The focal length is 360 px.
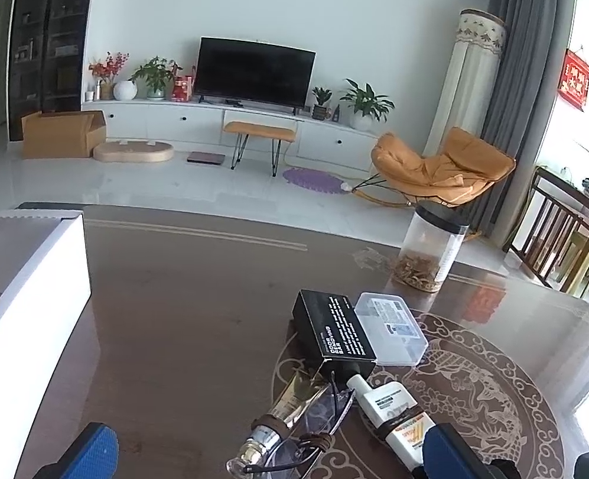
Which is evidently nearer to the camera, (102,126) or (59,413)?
(59,413)

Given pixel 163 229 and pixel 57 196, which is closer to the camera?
pixel 163 229

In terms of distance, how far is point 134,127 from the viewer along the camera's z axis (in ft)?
8.929

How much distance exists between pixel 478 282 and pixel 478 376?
28.1cm

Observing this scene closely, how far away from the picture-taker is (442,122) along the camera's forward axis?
2.765 meters

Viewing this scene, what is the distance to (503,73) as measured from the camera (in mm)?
2403

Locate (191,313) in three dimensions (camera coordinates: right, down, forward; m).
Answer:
(-0.112, 0.079, 0.381)

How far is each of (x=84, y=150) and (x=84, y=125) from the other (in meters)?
0.199

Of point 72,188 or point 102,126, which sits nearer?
point 72,188

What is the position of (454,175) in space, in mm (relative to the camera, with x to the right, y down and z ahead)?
(883, -392, 1880)

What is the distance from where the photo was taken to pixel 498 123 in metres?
2.503

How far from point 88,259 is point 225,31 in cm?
281.0

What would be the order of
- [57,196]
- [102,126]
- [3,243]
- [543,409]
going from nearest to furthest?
[3,243]
[543,409]
[57,196]
[102,126]

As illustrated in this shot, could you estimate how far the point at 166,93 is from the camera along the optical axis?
2.756 metres

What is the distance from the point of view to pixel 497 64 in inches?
95.32

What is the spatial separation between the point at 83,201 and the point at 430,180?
2.009m

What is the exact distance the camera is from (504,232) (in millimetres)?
2486

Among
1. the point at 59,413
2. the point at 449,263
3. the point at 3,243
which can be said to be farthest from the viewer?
the point at 449,263

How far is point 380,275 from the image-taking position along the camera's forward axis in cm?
55.3

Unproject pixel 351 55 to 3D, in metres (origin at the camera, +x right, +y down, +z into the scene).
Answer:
(0.484, -1.563, 2.752)

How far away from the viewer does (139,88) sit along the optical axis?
106.79 inches

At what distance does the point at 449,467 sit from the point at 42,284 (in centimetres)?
30.1

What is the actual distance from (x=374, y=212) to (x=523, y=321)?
6.180 feet
